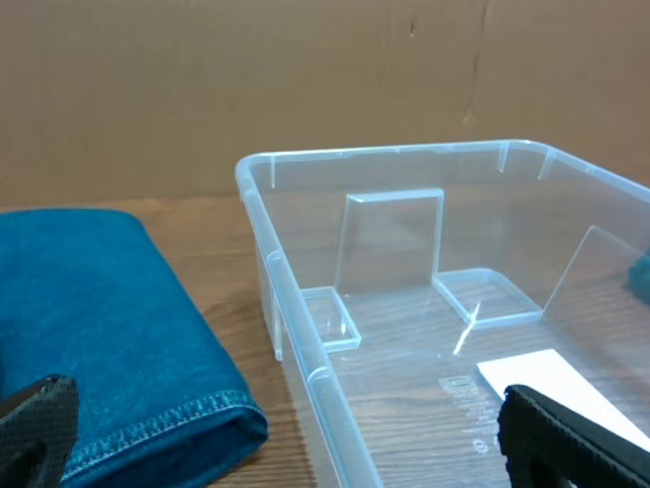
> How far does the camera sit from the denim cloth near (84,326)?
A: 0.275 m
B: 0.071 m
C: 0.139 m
A
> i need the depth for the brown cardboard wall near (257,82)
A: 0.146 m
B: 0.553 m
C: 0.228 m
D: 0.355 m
B
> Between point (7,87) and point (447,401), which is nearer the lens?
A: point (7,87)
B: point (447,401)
B
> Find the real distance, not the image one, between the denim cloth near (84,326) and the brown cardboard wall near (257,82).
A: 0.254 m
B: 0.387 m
B
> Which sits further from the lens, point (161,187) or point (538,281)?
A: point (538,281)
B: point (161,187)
B
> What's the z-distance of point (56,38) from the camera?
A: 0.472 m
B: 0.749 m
A
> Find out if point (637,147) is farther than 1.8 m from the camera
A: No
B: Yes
A
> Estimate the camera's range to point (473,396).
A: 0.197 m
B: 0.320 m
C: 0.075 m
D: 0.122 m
B
